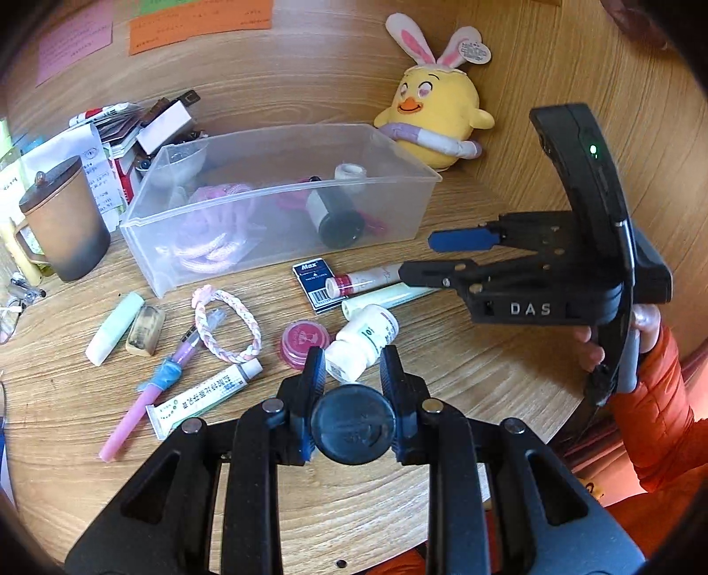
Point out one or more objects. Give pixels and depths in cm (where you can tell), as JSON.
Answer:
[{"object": "small blue Max box", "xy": [316, 281], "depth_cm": 21.2}, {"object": "tabletop", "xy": [465, 389], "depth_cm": 16.7}, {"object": "spray bottle", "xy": [353, 423], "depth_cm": 7.4}, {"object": "clear plastic bin", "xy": [274, 199]}, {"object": "pale green tube", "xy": [389, 297], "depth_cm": 20.1}, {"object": "white tape roll", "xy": [349, 171], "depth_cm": 30.2}]

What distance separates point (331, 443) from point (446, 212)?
306mm

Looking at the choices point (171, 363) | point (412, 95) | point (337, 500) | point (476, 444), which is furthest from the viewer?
point (412, 95)

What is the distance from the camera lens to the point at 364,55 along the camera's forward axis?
32.0 cm

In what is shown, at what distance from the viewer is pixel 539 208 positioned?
12.51 inches

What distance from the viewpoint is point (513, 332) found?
20.4 centimetres

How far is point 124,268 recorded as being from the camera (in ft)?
0.658

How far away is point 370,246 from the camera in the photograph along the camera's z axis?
0.256m

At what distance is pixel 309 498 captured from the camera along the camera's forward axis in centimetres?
11.4

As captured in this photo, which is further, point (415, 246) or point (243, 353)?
point (415, 246)

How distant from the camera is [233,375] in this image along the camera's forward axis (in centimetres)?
14.3

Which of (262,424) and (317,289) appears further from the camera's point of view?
(317,289)

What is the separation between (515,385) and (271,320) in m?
0.190

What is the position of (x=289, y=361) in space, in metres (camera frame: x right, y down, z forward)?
(-0.041, 0.048, 0.164)

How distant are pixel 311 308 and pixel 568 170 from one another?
184 millimetres

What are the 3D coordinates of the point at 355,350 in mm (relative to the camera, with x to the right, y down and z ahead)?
(1, 37, 153)

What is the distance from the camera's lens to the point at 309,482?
12.0cm

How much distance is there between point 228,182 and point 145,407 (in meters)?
0.267
